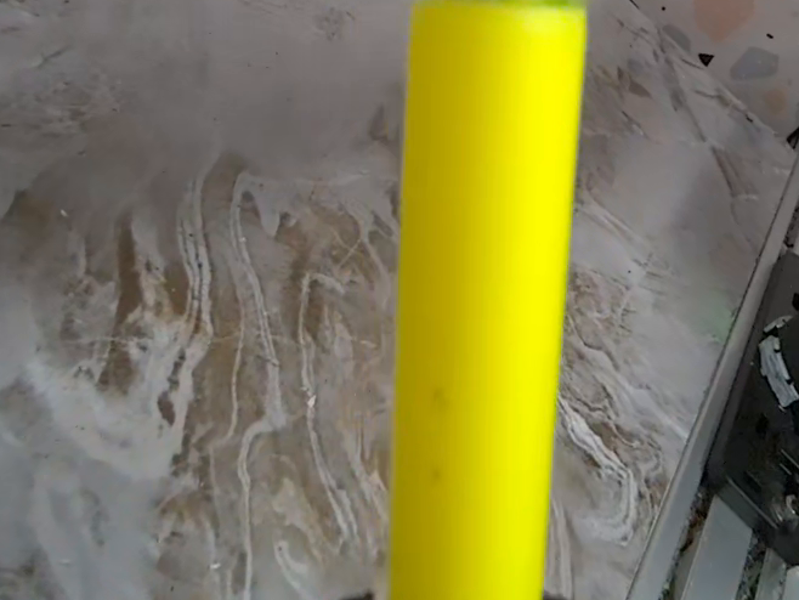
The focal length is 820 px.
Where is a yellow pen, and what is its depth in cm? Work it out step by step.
Position in the image: (485, 364)
Opposite edges: (399, 242), (570, 251)
Size in the image = √((570 - 399)² + (251 - 242)²) = 171 px
Actual size ≈ 1.3 cm
Depth = focal length · actual size / size in the image = 820 · 1.3 / 171 = 6.2 cm
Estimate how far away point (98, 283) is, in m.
0.270
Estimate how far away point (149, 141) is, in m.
0.317
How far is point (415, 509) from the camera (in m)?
0.066
